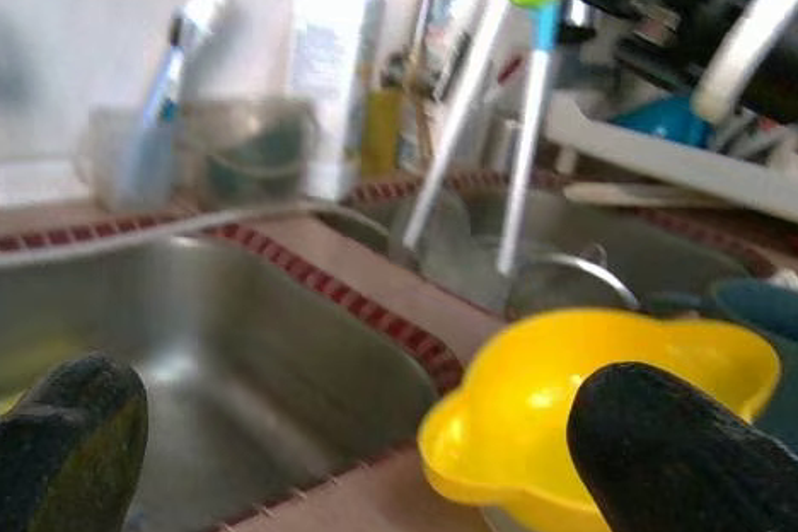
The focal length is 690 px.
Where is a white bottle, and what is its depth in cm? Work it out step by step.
Pixel: (335, 5)
Edges: (289, 64), (371, 70)
Apparent span = √((371 - 289)² + (70 - 64)²) = 82 px
True span ≈ 7.5 cm
Depth = focal length · true span / apparent span = 690 · 7.5 / 82 = 63.1 cm
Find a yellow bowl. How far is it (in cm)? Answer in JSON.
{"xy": [495, 449], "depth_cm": 30.2}
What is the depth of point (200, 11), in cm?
52.2
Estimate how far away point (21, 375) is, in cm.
55.1
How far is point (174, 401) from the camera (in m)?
0.614
